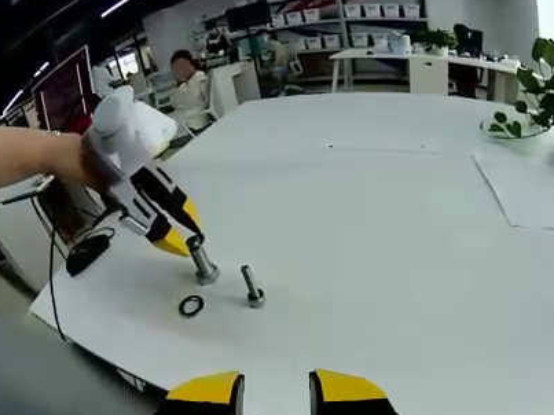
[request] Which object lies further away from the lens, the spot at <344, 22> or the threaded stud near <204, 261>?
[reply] The spot at <344, 22> is farther.
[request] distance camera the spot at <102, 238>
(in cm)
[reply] 51.3 cm, roughly.
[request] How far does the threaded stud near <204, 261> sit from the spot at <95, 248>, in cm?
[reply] Around 28.7 cm.
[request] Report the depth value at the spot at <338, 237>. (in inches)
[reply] I'd say 16.0 in.
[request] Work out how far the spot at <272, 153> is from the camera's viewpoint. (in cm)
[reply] Close to 70.5 cm.
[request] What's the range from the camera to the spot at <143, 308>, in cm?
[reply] I'd say 35.9 cm.
